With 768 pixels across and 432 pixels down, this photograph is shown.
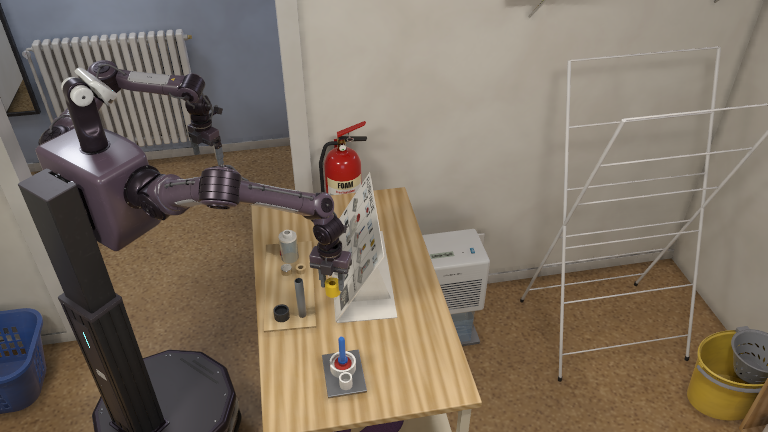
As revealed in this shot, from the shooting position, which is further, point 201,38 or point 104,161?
point 201,38

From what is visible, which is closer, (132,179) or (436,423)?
(132,179)

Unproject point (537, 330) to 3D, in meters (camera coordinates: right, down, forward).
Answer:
(0.719, 0.536, 3.107)

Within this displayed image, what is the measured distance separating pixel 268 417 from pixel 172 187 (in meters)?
0.667

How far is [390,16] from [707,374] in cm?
184.3

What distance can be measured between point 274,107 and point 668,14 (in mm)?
2393

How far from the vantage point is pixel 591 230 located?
3264 millimetres

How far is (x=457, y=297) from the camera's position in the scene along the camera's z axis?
9.246 feet

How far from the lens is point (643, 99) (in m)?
2.826

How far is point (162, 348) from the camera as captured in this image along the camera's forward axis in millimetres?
3028

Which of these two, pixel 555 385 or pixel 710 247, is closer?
pixel 555 385

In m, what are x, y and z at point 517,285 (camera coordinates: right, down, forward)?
(0.672, 0.350, 3.337)

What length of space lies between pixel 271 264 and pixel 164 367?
2.456 feet

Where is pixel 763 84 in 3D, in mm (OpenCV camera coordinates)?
(1538, -533, 2689)

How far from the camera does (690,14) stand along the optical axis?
8.564 ft

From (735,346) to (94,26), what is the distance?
139.62 inches

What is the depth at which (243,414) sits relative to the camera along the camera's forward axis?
2.755m

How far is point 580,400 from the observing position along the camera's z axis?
2.805m

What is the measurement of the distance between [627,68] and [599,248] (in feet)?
3.300

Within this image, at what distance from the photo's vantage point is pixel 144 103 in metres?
3.921

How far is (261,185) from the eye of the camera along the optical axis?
5.365 ft

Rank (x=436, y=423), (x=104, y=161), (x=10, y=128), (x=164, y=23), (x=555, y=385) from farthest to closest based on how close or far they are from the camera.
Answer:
(x=164, y=23)
(x=555, y=385)
(x=10, y=128)
(x=436, y=423)
(x=104, y=161)

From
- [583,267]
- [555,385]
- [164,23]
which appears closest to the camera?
[555,385]
